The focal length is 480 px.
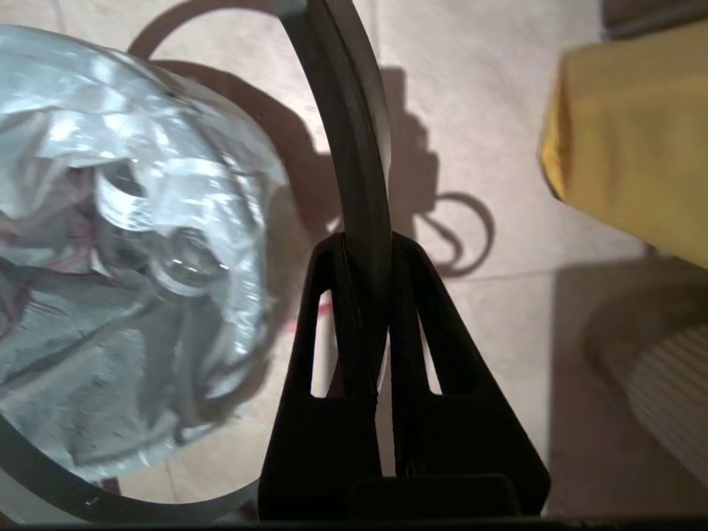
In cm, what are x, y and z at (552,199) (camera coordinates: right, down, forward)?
(21.0, -7.0, 51.5)

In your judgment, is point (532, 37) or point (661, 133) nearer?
point (661, 133)

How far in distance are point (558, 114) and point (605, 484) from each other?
18.31 inches

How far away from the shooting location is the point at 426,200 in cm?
50.8

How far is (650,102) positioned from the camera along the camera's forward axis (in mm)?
343

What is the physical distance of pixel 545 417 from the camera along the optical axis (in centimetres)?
58.9

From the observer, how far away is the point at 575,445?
600mm

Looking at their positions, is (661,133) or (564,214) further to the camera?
(564,214)

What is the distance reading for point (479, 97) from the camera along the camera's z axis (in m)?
0.479

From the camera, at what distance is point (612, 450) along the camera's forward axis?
60.4 centimetres

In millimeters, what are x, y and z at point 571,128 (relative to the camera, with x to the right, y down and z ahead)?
(200, -126, 445)

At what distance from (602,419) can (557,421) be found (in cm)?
5.5

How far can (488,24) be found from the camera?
0.457 metres

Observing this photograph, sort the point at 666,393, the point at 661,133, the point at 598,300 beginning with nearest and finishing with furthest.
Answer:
the point at 661,133 < the point at 666,393 < the point at 598,300

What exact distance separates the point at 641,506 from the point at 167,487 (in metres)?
0.615

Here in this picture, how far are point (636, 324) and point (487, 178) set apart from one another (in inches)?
8.45

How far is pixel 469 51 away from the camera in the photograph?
46.4cm

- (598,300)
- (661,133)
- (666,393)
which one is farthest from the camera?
(598,300)

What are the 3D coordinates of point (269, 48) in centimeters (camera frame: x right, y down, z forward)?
(-8.3, -21.3, 45.9)

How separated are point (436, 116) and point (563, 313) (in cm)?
27.0

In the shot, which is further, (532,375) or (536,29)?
(532,375)

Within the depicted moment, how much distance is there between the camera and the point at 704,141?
0.316 m

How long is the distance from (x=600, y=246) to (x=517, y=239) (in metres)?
0.094
